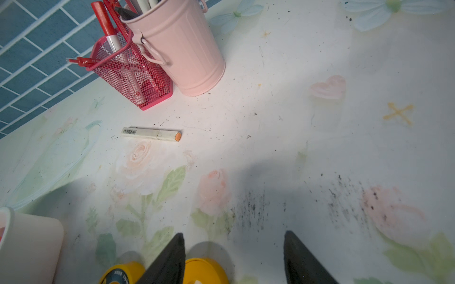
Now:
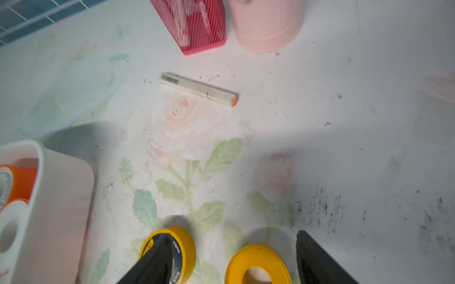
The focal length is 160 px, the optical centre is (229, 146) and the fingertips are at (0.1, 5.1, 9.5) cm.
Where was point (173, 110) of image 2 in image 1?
[133, 155]
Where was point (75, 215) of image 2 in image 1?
[40, 276]
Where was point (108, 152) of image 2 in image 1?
[79, 206]
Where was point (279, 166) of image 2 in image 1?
[215, 181]
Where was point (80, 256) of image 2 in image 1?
out of view
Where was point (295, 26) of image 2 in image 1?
[217, 70]
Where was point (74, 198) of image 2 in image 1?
[39, 260]
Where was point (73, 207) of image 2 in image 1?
[38, 269]
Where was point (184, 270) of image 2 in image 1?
out of view
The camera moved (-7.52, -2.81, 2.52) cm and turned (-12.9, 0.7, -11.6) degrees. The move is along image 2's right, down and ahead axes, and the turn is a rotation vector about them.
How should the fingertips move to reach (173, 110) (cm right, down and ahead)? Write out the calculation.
Same point in image 1: (133, 155)
Lens distortion: small
Without the rotation = (133, 155) rotated by (12.9, -0.7, 11.6) degrees = (132, 98)
Disparity in x = 132 - 173 = -41 px
Pixels from centre = 132 - 229 = -97 px
Depth = (focal length * move right - pixels from centre * move ahead) / disparity = (160 * (-7.52) - (-97) * 2.52) / (-41) = (-1203.2 - (-244.44)) / (-41) = -958.76 / (-41) = 23.4 cm
Right of the camera ≈ -8.2 cm
Down from the camera ≈ -5.0 cm
Offset = (right, down, depth) - fingertips = (-8.2, -5.0, 23.4) - (0.1, 5.1, 9.5) = (-8.3, -10.1, 13.9) cm
Is that point where the fingertips would close? no
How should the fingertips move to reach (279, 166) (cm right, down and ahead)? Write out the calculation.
Same point in image 1: (215, 181)
Lens distortion: small
Without the rotation = (215, 181) rotated by (12.9, -0.7, 11.6) degrees = (210, 141)
Disparity in x = 210 - 279 = -69 px
Pixels from centre = 210 - 229 = -19 px
Depth = (focal length * move right - pixels from centre * move ahead) / disparity = (160 * (-7.52) - (-19) * 2.52) / (-69) = (-1203.2 - (-47.88)) / (-69) = -1155.32 / (-69) = 16.7 cm
Right of the camera ≈ 5.2 cm
Down from the camera ≈ 1.8 cm
Offset = (right, down, depth) - fingertips = (5.2, 1.8, 16.7) - (0.1, 5.1, 9.5) = (5.1, -3.3, 7.2) cm
Is that point where the fingertips would close? no
